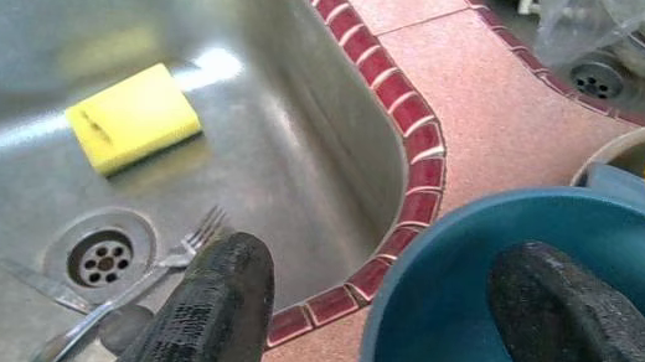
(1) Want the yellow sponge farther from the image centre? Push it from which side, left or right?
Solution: right
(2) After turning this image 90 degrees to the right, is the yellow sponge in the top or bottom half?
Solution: top
